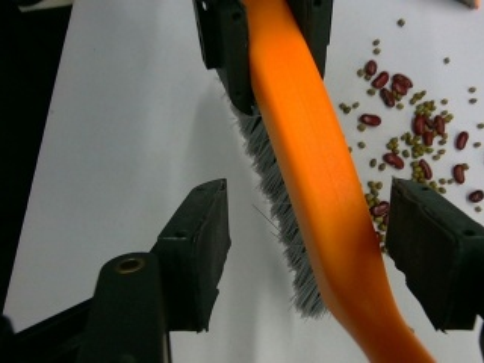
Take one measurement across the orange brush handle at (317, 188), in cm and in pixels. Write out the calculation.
Physical size ≈ 1.8 cm
Edge pixels: (290, 199), (356, 173)
Apparent size = √((356 - 290)² + (199 - 173)²) = 71 px
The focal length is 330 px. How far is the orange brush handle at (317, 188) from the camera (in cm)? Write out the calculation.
Distance = focal length · physical size / apparent size = 330 · 1.8 / 71 = 8.4 cm
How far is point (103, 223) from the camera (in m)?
0.169
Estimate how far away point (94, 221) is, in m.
0.167
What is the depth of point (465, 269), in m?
0.068
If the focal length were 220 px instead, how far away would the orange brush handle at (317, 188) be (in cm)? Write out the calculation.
Distance = focal length · physical size / apparent size = 220 · 1.8 / 71 = 5.6 cm
